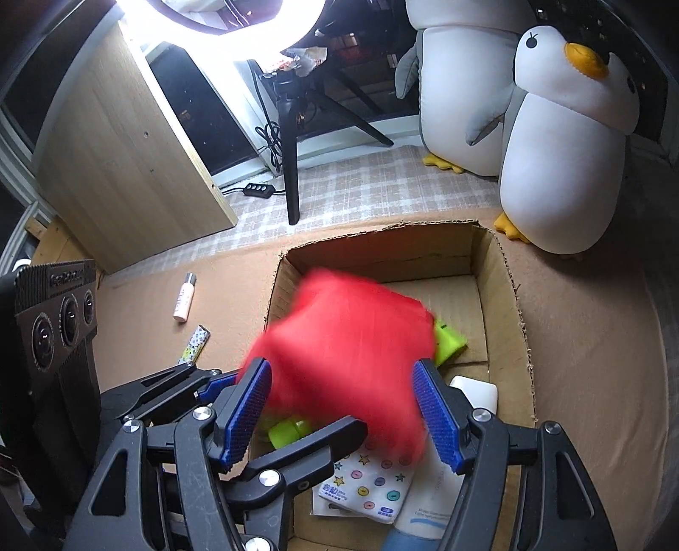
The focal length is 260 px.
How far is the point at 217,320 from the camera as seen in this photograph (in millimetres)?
296

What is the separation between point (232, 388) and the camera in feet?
0.290

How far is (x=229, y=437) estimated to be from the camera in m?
0.066

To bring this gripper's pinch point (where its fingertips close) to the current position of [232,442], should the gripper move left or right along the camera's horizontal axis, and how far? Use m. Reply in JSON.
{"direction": "left", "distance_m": 0.035}

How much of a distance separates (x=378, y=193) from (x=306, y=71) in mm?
179

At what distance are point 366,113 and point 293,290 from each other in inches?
12.63

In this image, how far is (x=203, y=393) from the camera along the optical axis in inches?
4.99

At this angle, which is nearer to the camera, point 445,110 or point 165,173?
point 445,110

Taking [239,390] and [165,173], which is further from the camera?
[165,173]

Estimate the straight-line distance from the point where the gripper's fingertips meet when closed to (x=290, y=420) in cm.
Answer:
6.5

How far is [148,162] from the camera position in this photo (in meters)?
0.279

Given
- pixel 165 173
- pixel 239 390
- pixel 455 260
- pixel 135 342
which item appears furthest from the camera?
pixel 135 342

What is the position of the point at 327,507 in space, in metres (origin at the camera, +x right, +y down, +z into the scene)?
(-0.011, 0.162, 0.151)

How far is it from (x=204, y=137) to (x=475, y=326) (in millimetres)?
519

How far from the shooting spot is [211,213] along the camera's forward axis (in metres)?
0.357

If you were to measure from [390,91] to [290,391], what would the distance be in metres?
0.405

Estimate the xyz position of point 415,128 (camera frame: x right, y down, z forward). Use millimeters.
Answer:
(115, -257, 337)

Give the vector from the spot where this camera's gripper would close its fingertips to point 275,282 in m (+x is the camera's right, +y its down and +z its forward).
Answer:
(-0.052, -0.046, 0.072)

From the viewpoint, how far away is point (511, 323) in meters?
0.141

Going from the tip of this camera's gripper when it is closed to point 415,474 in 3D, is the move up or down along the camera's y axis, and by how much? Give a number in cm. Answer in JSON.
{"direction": "down", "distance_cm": 7.6}

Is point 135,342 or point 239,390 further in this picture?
point 135,342

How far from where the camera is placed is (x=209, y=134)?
0.371 metres

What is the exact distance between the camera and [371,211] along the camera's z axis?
0.295m

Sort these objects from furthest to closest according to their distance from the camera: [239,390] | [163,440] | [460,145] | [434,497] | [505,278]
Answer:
[460,145], [505,278], [434,497], [239,390], [163,440]

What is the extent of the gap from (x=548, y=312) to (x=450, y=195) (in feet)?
0.561

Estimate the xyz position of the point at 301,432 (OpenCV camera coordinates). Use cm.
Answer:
(-2.6, 8.9, 15.1)

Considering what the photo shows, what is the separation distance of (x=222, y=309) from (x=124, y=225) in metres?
0.347
